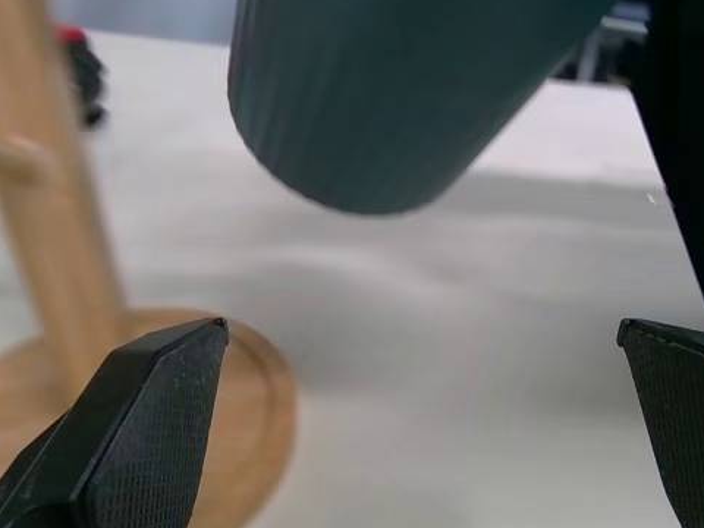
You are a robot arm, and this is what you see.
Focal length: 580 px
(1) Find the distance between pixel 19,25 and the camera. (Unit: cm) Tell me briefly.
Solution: Depth: 14.1 cm.
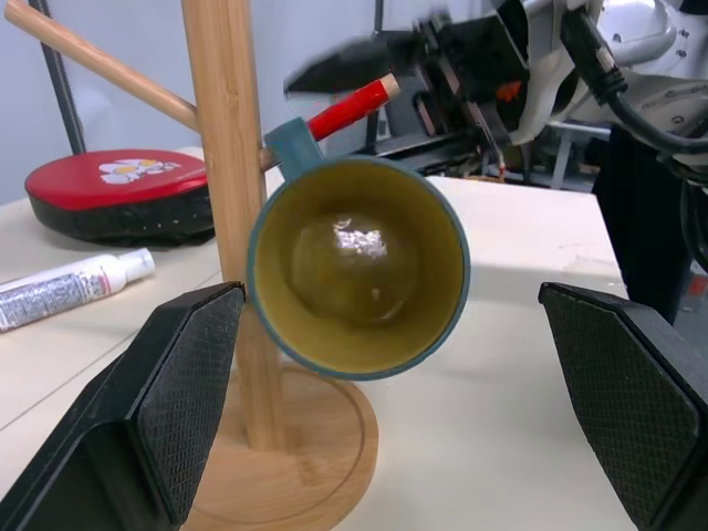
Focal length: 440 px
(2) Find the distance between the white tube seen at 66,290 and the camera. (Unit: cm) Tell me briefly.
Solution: Depth: 37.4 cm.
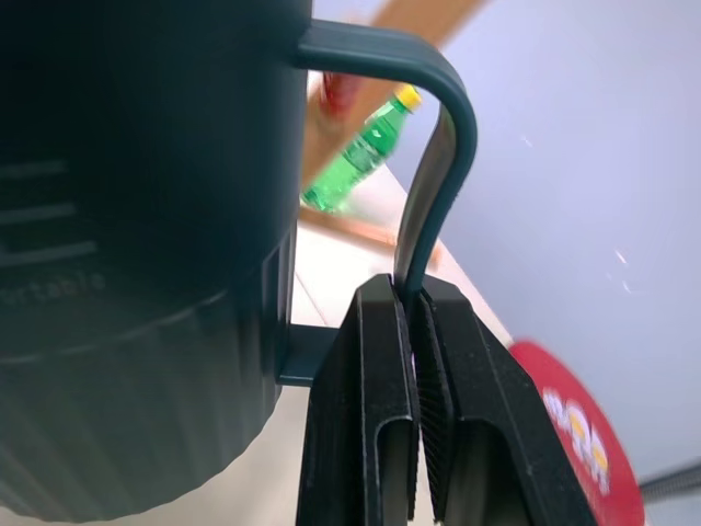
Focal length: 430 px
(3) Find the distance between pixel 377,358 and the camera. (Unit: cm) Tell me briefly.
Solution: Depth: 6.4 cm.
